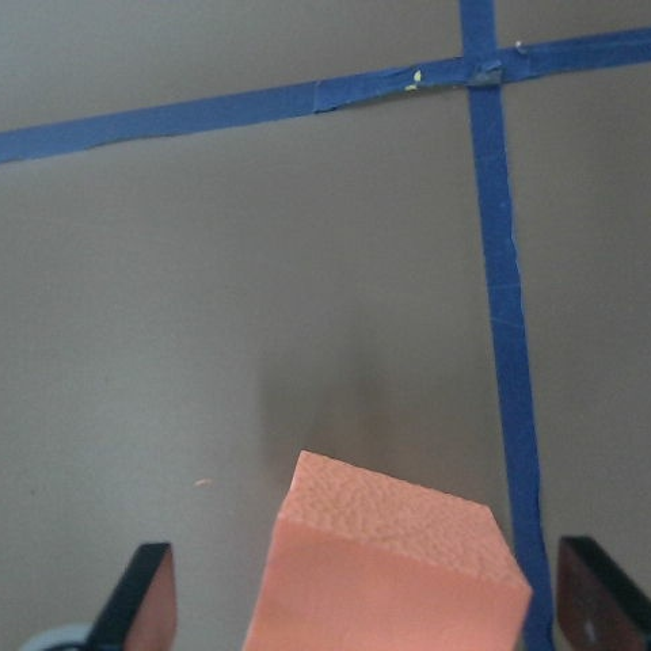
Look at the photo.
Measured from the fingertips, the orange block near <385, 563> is 2.7 cm away.
